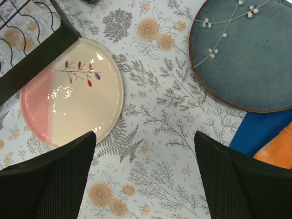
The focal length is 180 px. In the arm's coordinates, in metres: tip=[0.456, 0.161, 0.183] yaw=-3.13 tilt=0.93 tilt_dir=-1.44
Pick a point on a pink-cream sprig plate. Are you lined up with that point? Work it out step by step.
Pink-cream sprig plate: pixel (73, 97)
Spot straight below the gripper: (160, 127)
Gap right in the picture ≈ -0.162 m
Gap up in the picture ≈ 0.055 m
Picture right, in the arm's axes = (cos(yaw), sin(yaw)) = (cos(-3.13), sin(-3.13)) = (-1.000, -0.012)
Picture up, in the arm's axes = (-sin(yaw), cos(yaw)) = (0.012, -1.000)
Move = gap right * picture right + gap up * picture up = -0.162 * (-1.000, -0.012) + 0.055 * (0.012, -1.000) = (0.163, -0.053) m
Goal = tip + move = (0.456, 0.161) + (0.163, -0.053) = (0.619, 0.108) m
Distance to move = sqrt(0.163^2 + (-0.053)^2) = 0.171 m
Lined up (within 0.02 m)? 0.171 >= 0.02, so no
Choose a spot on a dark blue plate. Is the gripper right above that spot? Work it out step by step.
Dark blue plate: pixel (246, 55)
Spot straight below the gripper: (160, 127)
Gap right in the picture ≈ 0.140 m
Gap up in the picture ≈ 0.117 m
Picture right, in the arm's axes = (cos(yaw), sin(yaw)) = (cos(-3.13), sin(-3.13)) = (-1.000, -0.012)
Picture up, in the arm's axes = (-sin(yaw), cos(yaw)) = (0.012, -1.000)
Move = gap right * picture right + gap up * picture up = 0.140 * (-1.000, -0.012) + 0.117 * (0.012, -1.000) = (-0.139, -0.119) m
Goal = tip + move = (0.456, 0.161) + (-0.139, -0.119) = (0.317, 0.042) m
Distance to move = sqrt((-0.139)^2 + (-0.119)^2) = 0.183 m
Lined up (within 0.02 m)? 0.183 >= 0.02, so no
